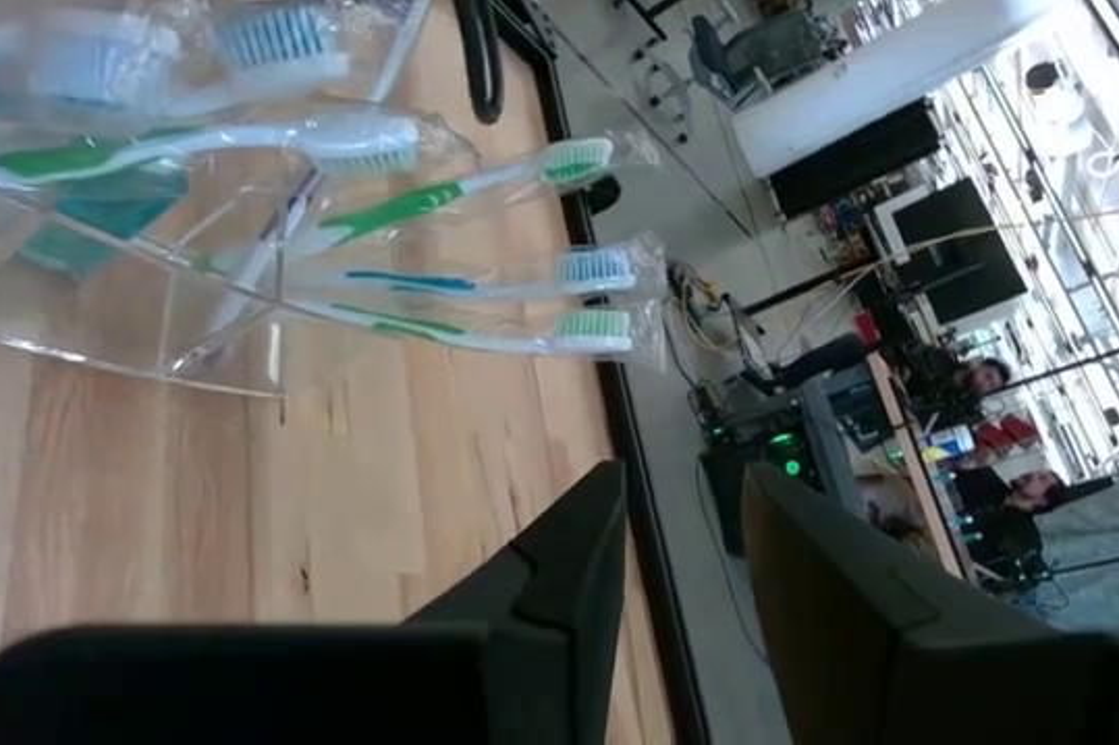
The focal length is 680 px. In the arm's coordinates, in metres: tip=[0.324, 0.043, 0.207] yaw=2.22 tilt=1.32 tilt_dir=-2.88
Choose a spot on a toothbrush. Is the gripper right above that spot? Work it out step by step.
Toothbrush: at (590, 330)
Spot straight below the gripper: (41, 719)
Error right in the picture ~ 0.053 m
Error up in the picture ~ 0.119 m
Picture right, in the arm's axes = (cos(yaw), sin(yaw)) = (cos(2.22), sin(2.22)) = (-0.605, 0.797)
Picture up, in the arm's axes = (-sin(yaw), cos(yaw)) = (-0.797, -0.605)
Move = error right * picture right + error up * picture up = 0.053 * (-0.605, 0.797) + 0.119 * (-0.797, -0.605) = (-0.127, -0.030) m
Target = tip + move = (0.324, 0.043) + (-0.127, -0.030) = (0.197, 0.013) m
Distance to move = sqrt((-0.127)**2 + (-0.030)**2) = 0.130 m
Lined up (within 0.02 m)? 0.130 >= 0.02, so no
